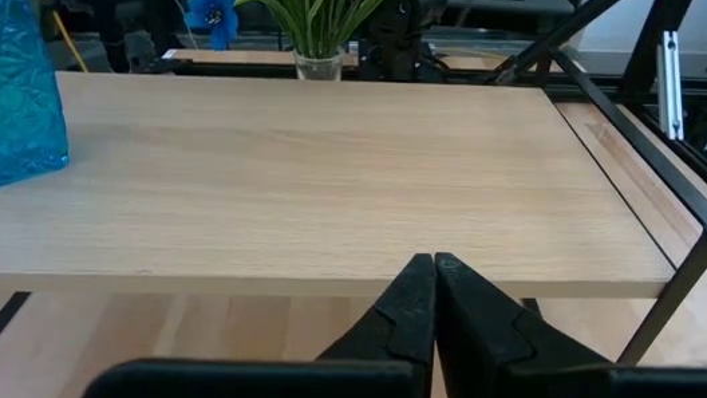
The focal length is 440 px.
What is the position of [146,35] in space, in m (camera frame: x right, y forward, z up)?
(-1.057, 2.275, 0.838)

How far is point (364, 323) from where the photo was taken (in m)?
0.069

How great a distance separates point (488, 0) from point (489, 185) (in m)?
0.749

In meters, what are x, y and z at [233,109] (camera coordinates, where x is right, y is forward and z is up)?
(-0.080, 0.295, 0.060)

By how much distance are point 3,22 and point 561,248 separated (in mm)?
258

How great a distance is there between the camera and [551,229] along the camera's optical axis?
0.669 feet

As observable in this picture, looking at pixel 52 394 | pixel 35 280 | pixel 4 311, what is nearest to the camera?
pixel 35 280

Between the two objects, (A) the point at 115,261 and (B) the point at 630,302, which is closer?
(A) the point at 115,261

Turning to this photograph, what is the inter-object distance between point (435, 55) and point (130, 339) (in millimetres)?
666

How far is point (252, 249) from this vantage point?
193 mm

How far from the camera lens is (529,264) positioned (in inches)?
7.34

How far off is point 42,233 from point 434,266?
7.39 inches

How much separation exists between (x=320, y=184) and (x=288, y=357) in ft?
0.493

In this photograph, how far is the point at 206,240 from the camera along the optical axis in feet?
0.647

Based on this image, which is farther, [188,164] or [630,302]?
[630,302]

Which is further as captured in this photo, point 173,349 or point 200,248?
point 173,349

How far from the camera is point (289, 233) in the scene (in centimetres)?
20.1

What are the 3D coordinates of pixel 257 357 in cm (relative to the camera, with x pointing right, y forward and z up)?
(-6.8, 31.4, -11.4)

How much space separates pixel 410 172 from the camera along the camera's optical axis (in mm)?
240

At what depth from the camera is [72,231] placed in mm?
200

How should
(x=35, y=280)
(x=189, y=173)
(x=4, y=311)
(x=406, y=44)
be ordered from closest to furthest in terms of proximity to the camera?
(x=35, y=280)
(x=189, y=173)
(x=4, y=311)
(x=406, y=44)

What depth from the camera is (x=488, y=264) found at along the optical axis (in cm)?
18.6

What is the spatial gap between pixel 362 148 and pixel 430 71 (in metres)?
0.454
